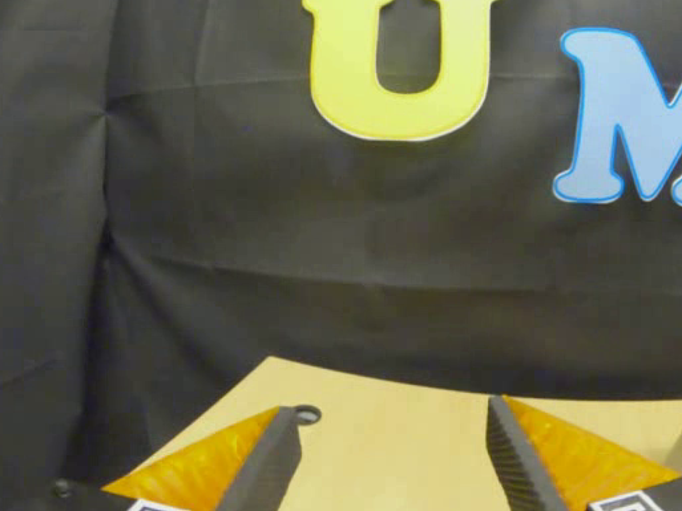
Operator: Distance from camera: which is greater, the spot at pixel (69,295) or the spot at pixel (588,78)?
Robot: The spot at pixel (69,295), it's more distant.
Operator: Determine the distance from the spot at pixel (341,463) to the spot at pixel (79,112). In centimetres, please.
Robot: Straight line: 93.7 centimeters.
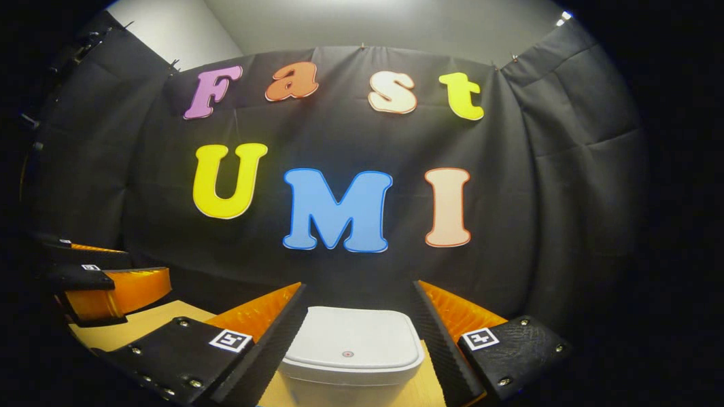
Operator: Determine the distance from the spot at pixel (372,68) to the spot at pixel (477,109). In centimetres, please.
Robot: Straight line: 46.1 centimeters.
